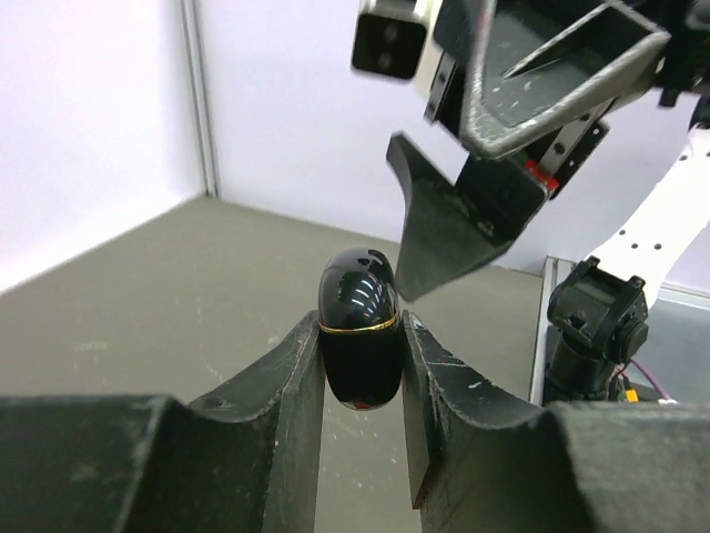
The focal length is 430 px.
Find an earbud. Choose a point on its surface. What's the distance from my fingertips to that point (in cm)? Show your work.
Where the fingertips would meet: pixel (363, 323), depth ≈ 14.9 cm
Earbud: pixel (361, 339), depth ≈ 11.3 cm
Forward = object depth − fingertip depth = 11.3 − 14.9 = -3.6 cm
Right of the fingertips ≈ -0.1 cm
Down from the fingertips ≈ 0.0 cm
Straight-line distance = √(forward² + right² + down²) = √((-3.6)² + (-0.1)² + 0.0²) = 3.6 cm
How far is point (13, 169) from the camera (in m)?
0.611
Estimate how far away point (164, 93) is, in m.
0.820
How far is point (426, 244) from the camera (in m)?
0.227
